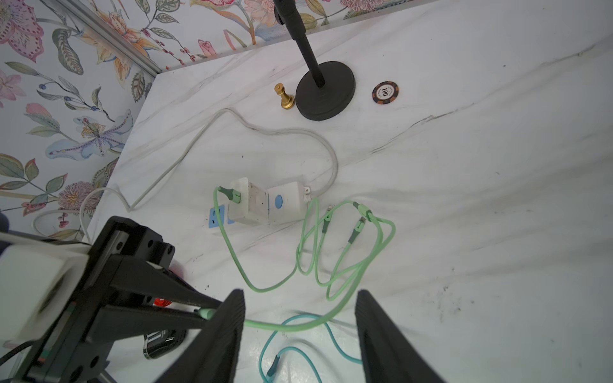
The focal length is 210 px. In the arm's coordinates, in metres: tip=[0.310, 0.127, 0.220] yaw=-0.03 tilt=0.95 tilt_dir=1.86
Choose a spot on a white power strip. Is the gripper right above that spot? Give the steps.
White power strip: at (285, 202)
Where the gripper would land: (367, 294)
Error right in the picture ≈ -0.102 m
Error up in the picture ≈ 0.117 m
Picture right, in the arm's axes = (cos(yaw), sin(yaw)) = (cos(-0.03), sin(-0.03)) = (1.000, -0.030)
Picture up, in the arm's axes = (-sin(yaw), cos(yaw)) = (0.030, 1.000)
Move = error right * picture right + error up * picture up = -0.102 * (1.000, -0.030) + 0.117 * (0.030, 1.000) = (-0.098, 0.120) m
Target = tip + move = (0.310, 0.127) + (-0.098, 0.120) = (0.212, 0.247) m
Distance to move = sqrt((-0.098)^2 + 0.120^2) = 0.155 m
Lined up (within 0.02 m)? 0.155 >= 0.02, so no
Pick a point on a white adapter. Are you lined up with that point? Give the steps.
White adapter: at (245, 199)
Where the gripper would land: (367, 294)
Error right in the picture ≈ -0.135 m
Error up in the picture ≈ 0.108 m
Picture right, in the arm's axes = (cos(yaw), sin(yaw)) = (cos(-0.03), sin(-0.03)) = (1.000, -0.030)
Picture up, in the arm's axes = (-sin(yaw), cos(yaw)) = (0.030, 1.000)
Move = error right * picture right + error up * picture up = -0.135 * (1.000, -0.030) + 0.108 * (0.030, 1.000) = (-0.132, 0.112) m
Target = tip + move = (0.310, 0.127) + (-0.132, 0.112) = (0.178, 0.239) m
Distance to move = sqrt((-0.132)^2 + 0.112^2) = 0.173 m
Lined up (within 0.02 m)? 0.173 >= 0.02, so no
